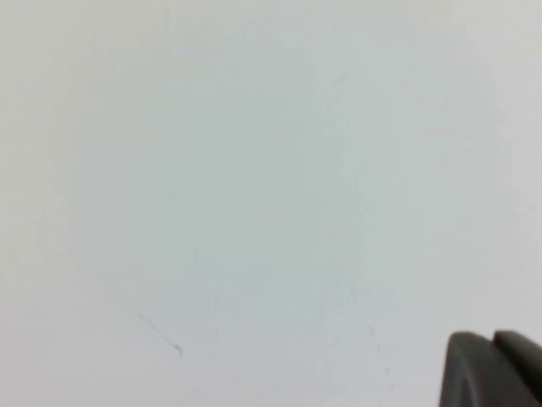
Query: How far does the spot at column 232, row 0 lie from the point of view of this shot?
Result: 0.408 meters.
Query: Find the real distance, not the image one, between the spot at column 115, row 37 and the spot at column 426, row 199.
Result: 0.243 meters.
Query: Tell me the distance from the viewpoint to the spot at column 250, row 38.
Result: 0.407 meters.
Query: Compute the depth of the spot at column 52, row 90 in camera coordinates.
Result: 0.412 meters.
